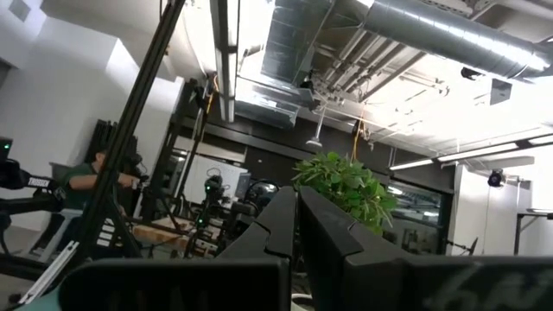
Depth reading at pixel (371, 41), in m? Number only.
2.84
Let me know the depth of pixel (460, 61). Answer in m. Number only.
2.18
Which is closer to where the photo was taken from, pixel (129, 68) or pixel (316, 142)?
pixel (129, 68)
Which is nearer in depth, pixel (441, 188) or pixel (416, 130)?
pixel (416, 130)
Estimate how far from the lens pixel (212, 151) is. Answer in m. Number only.
4.85
